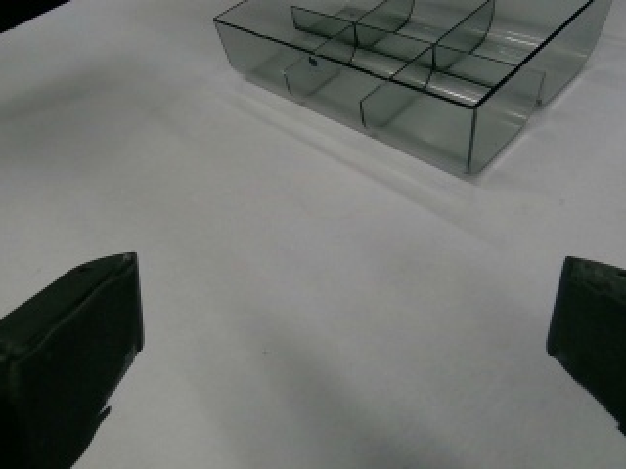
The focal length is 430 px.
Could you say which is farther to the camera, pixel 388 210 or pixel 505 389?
pixel 388 210

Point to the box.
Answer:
[415,67]

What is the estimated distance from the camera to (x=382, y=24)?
28.2cm

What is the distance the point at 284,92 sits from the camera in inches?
10.43

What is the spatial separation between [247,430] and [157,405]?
0.039m

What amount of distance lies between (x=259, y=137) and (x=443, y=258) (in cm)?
13.2

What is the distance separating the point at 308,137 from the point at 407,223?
8.5cm

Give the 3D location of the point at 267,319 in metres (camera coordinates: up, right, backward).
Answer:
(-0.035, -0.019, -0.177)

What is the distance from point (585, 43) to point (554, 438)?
189mm

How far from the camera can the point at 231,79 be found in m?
0.300

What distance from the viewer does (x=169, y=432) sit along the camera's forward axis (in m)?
0.156

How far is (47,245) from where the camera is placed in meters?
0.233

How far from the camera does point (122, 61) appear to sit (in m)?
0.356

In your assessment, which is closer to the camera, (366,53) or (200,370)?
(200,370)

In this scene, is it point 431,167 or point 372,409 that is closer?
point 372,409

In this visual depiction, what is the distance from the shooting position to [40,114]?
331 mm

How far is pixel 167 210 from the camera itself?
0.231 m

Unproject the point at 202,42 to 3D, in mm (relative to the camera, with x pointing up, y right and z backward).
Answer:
(159, -91, -346)
